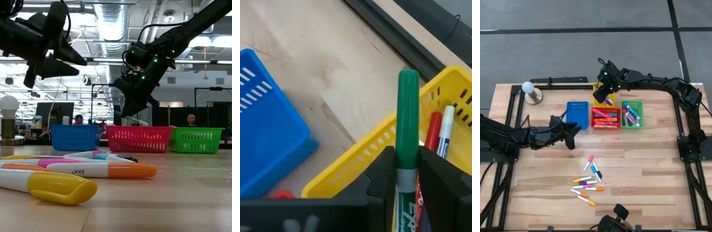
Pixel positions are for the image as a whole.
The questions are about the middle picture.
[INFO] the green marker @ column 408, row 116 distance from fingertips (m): 0.021
